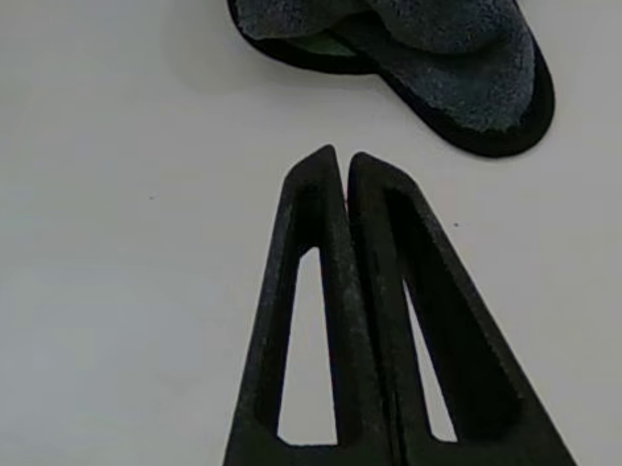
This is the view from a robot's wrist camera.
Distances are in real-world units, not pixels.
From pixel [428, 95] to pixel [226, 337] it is 4.8 inches.
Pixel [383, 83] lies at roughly 14.0 inches from the camera.
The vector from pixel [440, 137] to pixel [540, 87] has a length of 1.8 inches.
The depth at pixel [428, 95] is 12.9 inches.
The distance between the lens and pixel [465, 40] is 12.4 inches.
